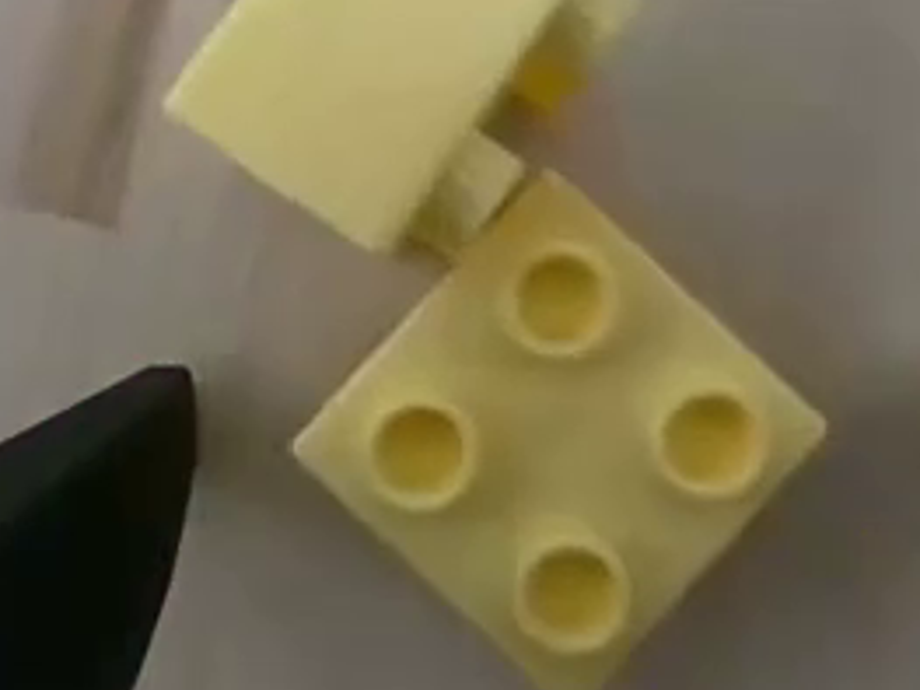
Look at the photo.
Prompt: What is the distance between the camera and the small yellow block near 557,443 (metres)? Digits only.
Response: 0.090

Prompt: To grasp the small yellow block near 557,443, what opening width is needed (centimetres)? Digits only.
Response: 3.1

